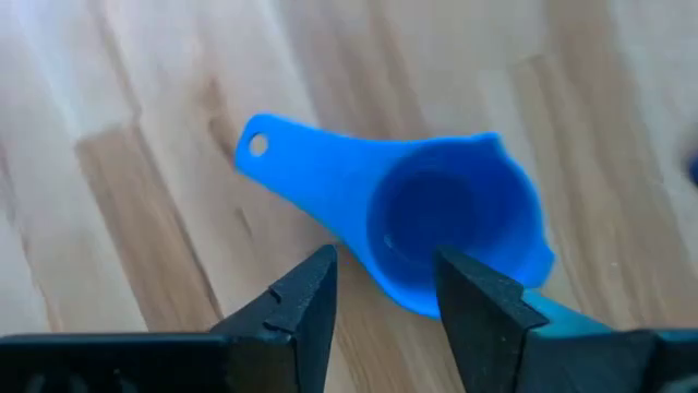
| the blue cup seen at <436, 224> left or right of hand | right |
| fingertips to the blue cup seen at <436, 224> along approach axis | 8.0 cm |
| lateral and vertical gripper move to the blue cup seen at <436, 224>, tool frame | right by 3.3 cm; down by 2.6 cm |
